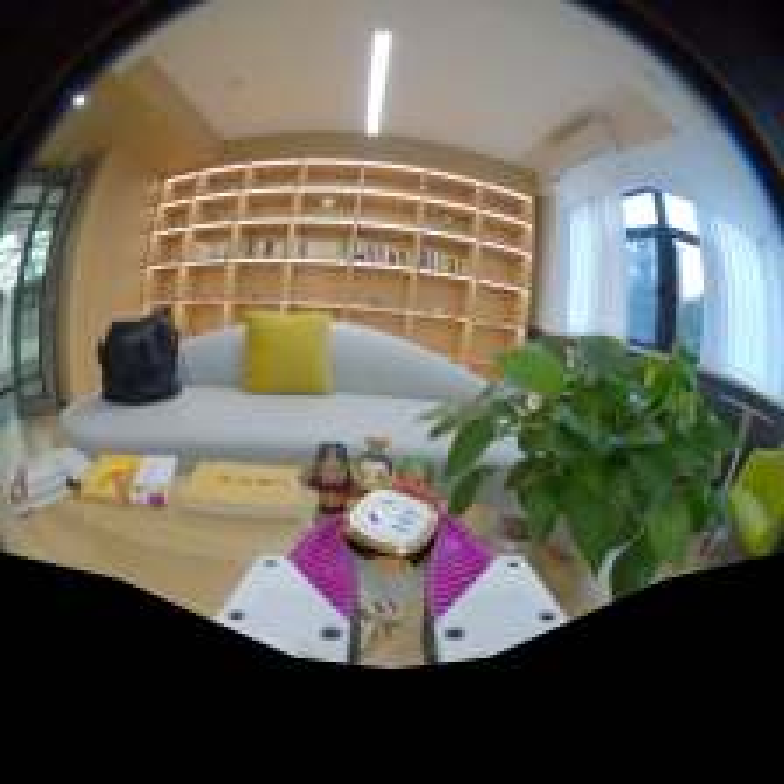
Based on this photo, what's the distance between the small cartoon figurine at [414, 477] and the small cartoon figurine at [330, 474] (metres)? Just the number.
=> 0.12
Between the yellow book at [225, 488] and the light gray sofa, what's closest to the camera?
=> yellow book
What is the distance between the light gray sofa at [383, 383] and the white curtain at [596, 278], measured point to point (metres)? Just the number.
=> 2.30
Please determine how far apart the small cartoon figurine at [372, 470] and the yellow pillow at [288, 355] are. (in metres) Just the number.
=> 0.96
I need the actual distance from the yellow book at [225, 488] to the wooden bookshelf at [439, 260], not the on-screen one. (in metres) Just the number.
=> 2.75
